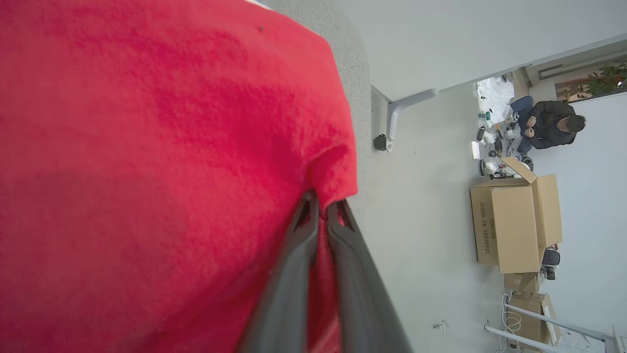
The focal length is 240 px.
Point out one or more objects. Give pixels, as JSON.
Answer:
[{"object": "garment", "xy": [147, 147]}, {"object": "seated person", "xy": [548, 130]}]

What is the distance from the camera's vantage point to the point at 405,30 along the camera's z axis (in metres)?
0.58

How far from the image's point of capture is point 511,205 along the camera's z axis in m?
1.63
